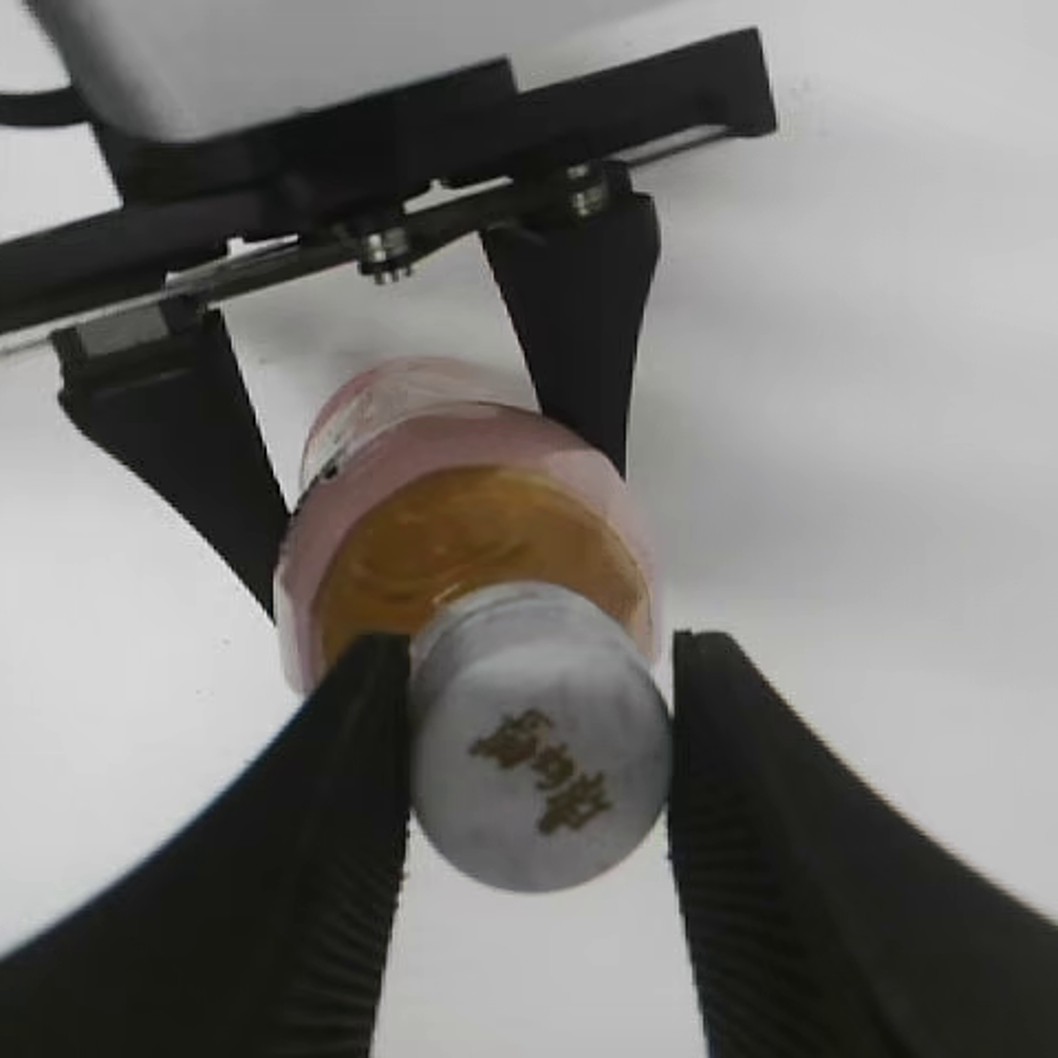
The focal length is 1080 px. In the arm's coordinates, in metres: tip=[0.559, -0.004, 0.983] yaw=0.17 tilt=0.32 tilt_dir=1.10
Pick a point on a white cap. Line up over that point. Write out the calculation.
White cap: at (541, 761)
Going straight down, the gripper lands at: (543, 715)
Offset right in the picture: about -0.003 m
Offset up in the picture: about 0.001 m
Picture right, in the arm's axes = (cos(yaw), sin(yaw)) = (cos(0.17), sin(0.17)) = (0.986, 0.169)
Picture up, in the arm's axes = (-sin(yaw), cos(yaw)) = (-0.169, 0.986)
Move = offset right * picture right + offset up * picture up = -0.003 * (0.986, 0.169) + 0.001 * (-0.169, 0.986) = (-0.003, 0.000) m
Goal = tip + move = (0.559, -0.004) + (-0.003, 0.000) = (0.556, -0.004) m
Distance to move = sqrt((-0.003)^2 + 0.000^2) = 0.003 m
Lined up to begin with (within 0.02 m)? 0.003 < 0.02, so yes
